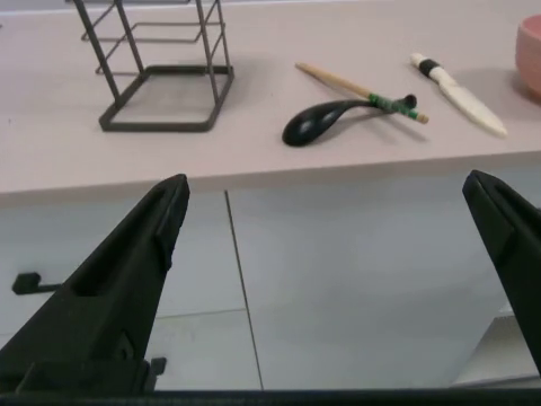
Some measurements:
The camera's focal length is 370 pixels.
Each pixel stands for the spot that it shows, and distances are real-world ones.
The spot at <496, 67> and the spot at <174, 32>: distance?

The distance is about 53.5 cm.

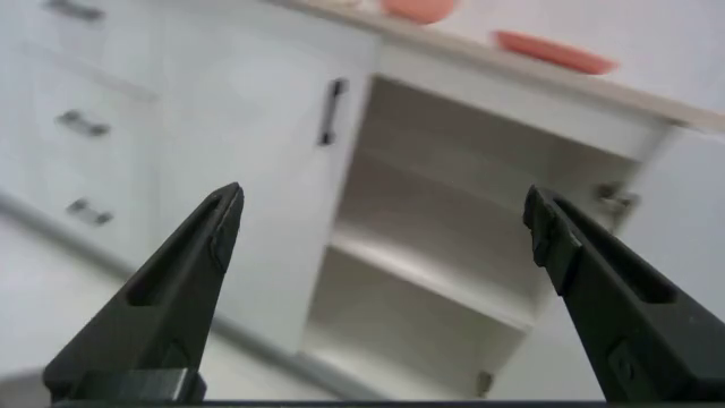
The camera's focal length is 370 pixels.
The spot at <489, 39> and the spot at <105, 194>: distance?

The distance is about 85.4 cm.

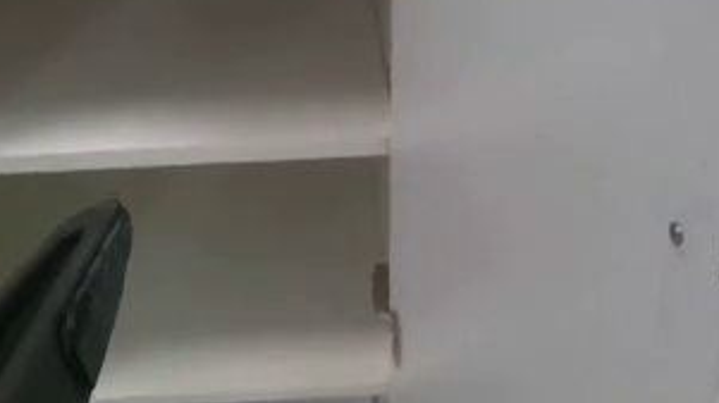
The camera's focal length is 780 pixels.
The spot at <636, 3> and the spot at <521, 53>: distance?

The distance is about 9.6 cm.

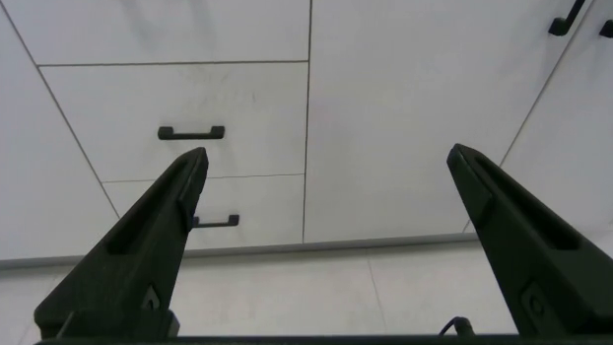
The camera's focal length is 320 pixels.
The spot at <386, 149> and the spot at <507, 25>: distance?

The distance is about 25.7 cm.

